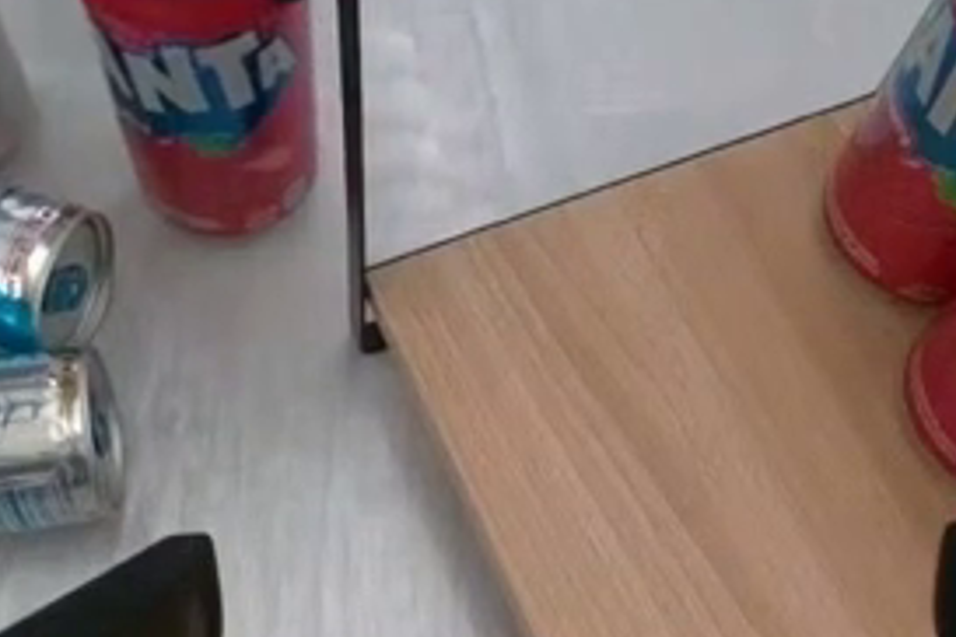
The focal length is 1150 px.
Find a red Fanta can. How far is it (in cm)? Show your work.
Position in the image: (201, 26)
Edge pixels: (105, 59), (303, 12)
Size in pixels = sqrt((303 - 105)^2 + (59 - 12)^2) = 204 px
Actual size ≈ 5.8 cm
Distance = focal length * actual size / size in pixels = 1150 * 5.8 / 204 = 32.7 cm
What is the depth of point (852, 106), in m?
0.392
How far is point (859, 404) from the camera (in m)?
0.348
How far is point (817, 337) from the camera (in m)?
0.356
